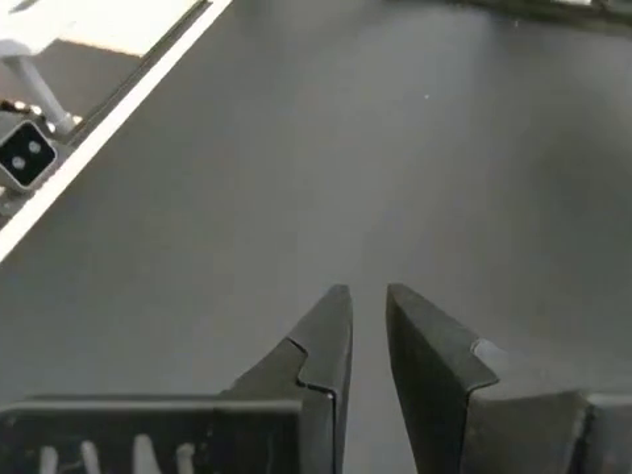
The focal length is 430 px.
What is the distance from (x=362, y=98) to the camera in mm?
427

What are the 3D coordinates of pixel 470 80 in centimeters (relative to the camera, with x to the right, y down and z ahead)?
(16.2, -16.3, 44.1)

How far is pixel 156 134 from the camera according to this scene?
401 mm

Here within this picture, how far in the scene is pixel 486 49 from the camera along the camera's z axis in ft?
1.550

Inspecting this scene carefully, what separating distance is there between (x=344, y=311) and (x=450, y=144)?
33.8cm

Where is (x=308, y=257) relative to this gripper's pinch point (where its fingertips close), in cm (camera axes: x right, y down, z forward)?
(-2.1, -0.3, 21.6)

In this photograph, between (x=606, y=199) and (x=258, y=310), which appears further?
(x=606, y=199)

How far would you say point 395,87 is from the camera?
435 millimetres

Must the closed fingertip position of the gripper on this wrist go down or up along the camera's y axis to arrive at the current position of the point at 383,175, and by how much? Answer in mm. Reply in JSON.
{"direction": "up", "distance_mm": 71}

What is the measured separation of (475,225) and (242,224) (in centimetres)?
18.6

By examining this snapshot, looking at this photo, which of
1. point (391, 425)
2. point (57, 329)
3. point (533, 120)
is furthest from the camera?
point (533, 120)

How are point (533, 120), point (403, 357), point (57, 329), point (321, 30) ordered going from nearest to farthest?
point (403, 357) → point (57, 329) → point (533, 120) → point (321, 30)

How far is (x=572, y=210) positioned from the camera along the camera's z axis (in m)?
0.345

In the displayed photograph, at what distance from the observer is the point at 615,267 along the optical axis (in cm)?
31.4

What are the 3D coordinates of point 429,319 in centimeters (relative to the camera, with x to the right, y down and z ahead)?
(2.2, 1.6, 8.3)

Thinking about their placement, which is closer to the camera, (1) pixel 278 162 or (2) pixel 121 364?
(2) pixel 121 364

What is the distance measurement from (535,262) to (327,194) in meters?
0.171

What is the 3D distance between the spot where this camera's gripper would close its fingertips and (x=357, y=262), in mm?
213

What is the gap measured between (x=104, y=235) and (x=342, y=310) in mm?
303

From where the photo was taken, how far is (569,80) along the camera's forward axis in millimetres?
439

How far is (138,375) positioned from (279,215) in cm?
15.2

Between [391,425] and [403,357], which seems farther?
[391,425]

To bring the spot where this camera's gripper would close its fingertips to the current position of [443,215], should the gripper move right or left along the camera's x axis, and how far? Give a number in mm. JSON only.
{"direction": "right", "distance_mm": 87}

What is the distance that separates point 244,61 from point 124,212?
216 mm

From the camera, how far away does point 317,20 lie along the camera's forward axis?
506 mm

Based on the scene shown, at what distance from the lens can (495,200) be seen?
1.154 feet

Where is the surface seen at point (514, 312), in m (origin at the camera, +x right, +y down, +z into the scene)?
(0.140, 0.053, 0.296)
